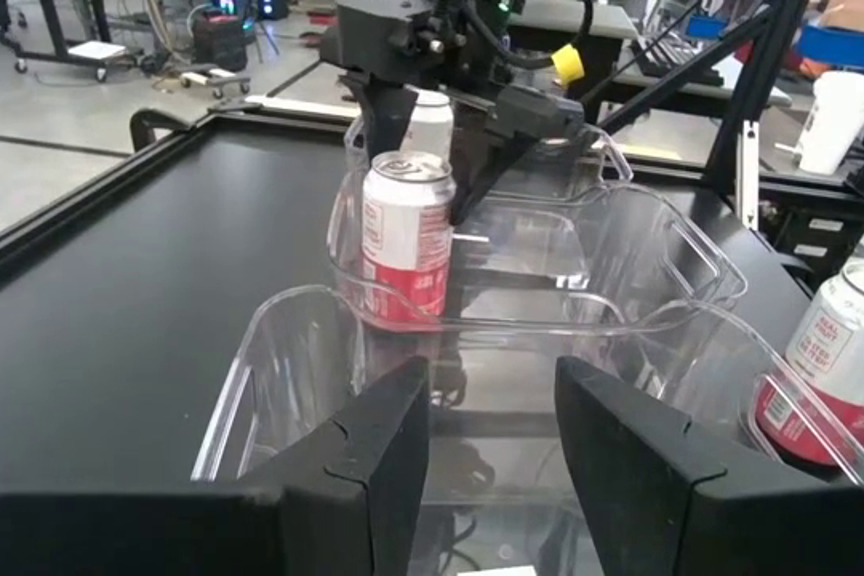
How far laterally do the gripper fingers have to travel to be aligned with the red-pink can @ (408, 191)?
3.9 centimetres to the left
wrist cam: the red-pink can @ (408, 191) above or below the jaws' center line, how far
0.2 centimetres up
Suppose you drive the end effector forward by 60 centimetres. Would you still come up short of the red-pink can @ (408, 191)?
no
